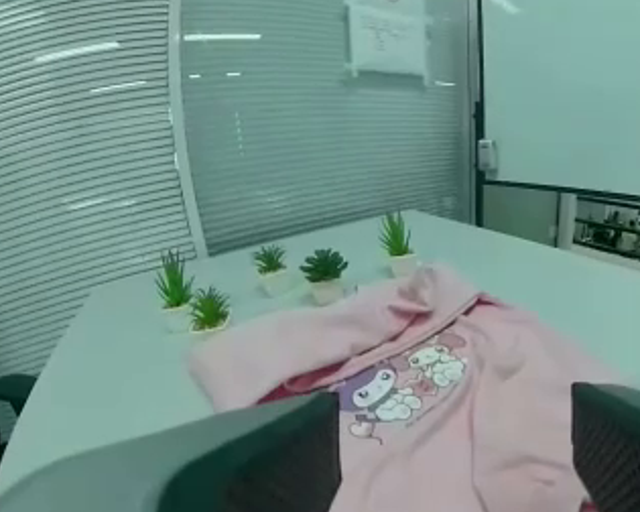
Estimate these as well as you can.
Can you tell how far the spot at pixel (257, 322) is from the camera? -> 38.7 cm
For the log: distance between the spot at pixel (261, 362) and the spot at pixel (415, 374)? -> 16.6 cm
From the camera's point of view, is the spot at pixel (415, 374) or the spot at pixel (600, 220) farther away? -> the spot at pixel (600, 220)
